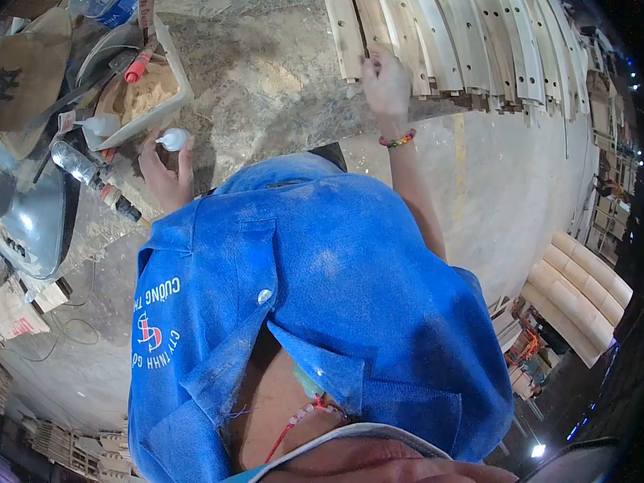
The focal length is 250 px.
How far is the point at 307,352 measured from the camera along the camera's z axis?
127mm

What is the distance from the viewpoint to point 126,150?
28.7cm

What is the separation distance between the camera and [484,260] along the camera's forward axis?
2181 millimetres

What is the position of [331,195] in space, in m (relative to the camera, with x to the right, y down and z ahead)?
(0.008, -0.034, 0.181)

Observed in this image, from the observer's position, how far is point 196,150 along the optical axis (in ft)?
1.097

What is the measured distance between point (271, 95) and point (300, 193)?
247 millimetres

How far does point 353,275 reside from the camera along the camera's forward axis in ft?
0.518

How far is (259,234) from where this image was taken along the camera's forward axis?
0.170m

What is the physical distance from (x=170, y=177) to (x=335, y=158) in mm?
336

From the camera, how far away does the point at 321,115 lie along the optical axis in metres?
0.369

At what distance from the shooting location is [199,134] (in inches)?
12.78

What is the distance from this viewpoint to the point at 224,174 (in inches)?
14.12

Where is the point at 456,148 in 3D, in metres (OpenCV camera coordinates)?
(1.007, -0.683, 1.537)

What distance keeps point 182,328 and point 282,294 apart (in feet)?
0.246

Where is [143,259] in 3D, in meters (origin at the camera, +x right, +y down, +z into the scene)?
(-0.155, 0.015, 0.175)

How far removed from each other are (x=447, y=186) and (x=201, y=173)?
5.825 feet

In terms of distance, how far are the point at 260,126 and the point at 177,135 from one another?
13.1 centimetres
